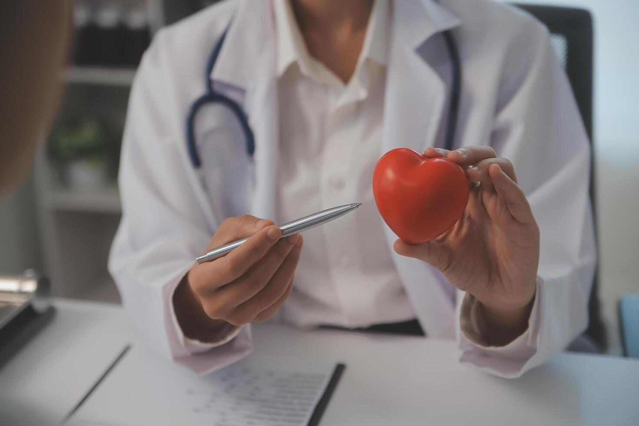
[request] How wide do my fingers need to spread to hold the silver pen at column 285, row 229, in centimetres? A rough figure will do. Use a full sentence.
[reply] Edge to edge, the silver pen at column 285, row 229 spans 1 centimetre.
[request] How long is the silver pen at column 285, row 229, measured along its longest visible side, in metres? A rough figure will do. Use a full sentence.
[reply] End to end, the silver pen at column 285, row 229 spans about 0.13 metres.
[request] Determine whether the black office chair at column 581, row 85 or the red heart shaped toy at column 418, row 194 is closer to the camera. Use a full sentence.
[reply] Of the black office chair at column 581, row 85 and the red heart shaped toy at column 418, row 194, the lower depth value goes to the red heart shaped toy.
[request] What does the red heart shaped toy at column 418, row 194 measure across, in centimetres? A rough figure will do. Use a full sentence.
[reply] The span of the red heart shaped toy at column 418, row 194 from edge to edge is 8 centimetres.
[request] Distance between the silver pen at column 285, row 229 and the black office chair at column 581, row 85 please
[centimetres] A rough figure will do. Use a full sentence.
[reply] Measured point to point, the silver pen at column 285, row 229 and the black office chair at column 581, row 85 are 48 centimetres apart.
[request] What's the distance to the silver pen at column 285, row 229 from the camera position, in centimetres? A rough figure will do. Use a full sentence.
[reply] Relative to the camera, the silver pen at column 285, row 229 sits at a depth of 68 centimetres.
